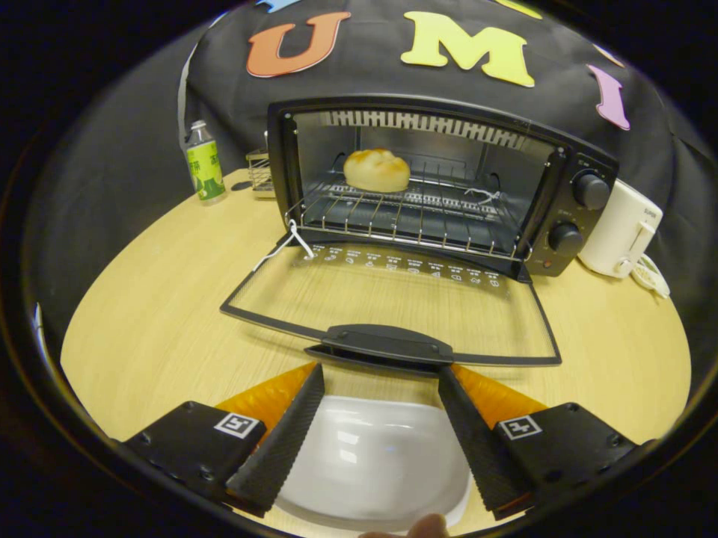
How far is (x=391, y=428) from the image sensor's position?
0.12 m

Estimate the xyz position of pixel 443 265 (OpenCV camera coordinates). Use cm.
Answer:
(9.6, -0.5, 26.9)

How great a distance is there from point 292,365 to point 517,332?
0.20 metres

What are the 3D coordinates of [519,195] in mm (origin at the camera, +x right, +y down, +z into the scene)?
(173, -97, 216)

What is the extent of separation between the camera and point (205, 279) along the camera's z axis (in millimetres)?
255

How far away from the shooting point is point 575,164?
0.13 meters

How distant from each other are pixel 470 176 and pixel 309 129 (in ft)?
0.92

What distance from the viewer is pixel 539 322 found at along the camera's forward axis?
0.19m

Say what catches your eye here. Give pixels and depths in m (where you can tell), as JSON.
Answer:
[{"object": "green-labelled bottle", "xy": [203, 161], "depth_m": 0.339}, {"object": "white plate", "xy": [372, 463]}, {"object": "wire rack", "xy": [410, 217]}, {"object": "coiled cord", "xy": [651, 276]}, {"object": "wooden table", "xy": [155, 329]}, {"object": "black toaster oven", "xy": [577, 224], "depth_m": 0.168}]

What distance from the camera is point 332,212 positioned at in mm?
289

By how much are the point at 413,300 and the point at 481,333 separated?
0.242 ft

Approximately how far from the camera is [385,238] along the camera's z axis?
254mm

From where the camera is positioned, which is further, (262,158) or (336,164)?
(262,158)

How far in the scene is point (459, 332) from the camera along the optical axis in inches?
7.55

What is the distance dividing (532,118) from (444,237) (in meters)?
0.17

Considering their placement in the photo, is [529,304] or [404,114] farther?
[529,304]

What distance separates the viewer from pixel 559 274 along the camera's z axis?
22.2 centimetres

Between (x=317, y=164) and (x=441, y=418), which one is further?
(x=317, y=164)
